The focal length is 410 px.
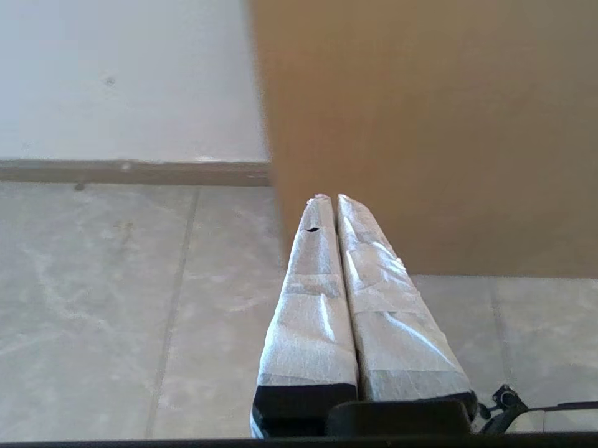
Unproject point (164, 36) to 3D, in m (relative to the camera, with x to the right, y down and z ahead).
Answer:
(-0.199, -0.278, 0.604)

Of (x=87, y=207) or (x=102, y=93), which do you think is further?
(x=87, y=207)

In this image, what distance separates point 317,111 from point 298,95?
28 mm

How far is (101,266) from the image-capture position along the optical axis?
0.818 meters

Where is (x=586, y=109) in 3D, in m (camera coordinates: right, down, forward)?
(0.285, -0.113, 0.402)

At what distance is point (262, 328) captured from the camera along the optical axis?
0.735 metres

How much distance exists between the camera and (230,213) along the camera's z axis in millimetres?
869

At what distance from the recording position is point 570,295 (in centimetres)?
75.3

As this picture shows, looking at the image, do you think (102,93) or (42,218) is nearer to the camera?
(102,93)

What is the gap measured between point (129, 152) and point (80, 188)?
0.172 meters

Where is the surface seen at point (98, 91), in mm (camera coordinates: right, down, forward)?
(-347, -229, 704)

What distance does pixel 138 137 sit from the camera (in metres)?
0.802

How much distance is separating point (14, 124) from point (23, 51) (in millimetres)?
202

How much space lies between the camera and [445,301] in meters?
0.756

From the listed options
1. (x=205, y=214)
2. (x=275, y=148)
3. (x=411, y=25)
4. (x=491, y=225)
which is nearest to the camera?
(x=411, y=25)

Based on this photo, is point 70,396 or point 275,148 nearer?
point 275,148

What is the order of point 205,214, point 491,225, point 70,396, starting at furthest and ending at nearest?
point 205,214
point 70,396
point 491,225

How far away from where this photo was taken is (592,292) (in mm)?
754

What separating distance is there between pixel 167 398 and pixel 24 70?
0.599 metres

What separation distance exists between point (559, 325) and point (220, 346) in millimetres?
613

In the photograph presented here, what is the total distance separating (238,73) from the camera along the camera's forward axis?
0.656 meters

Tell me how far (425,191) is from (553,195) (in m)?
0.167

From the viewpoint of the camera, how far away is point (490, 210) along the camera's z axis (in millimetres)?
570
